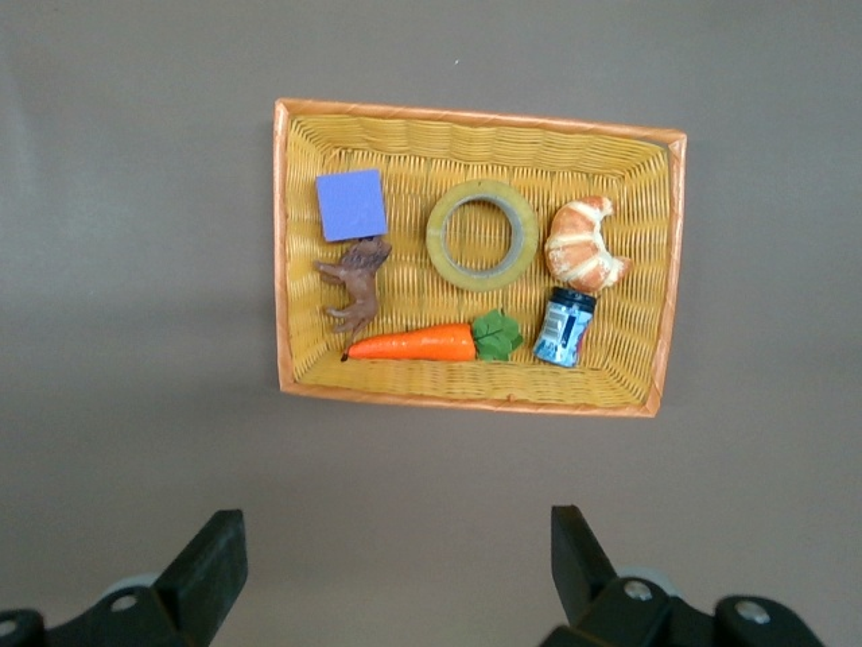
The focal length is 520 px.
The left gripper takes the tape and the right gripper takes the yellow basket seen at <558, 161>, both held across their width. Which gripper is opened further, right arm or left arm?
right arm
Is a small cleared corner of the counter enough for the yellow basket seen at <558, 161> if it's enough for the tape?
no
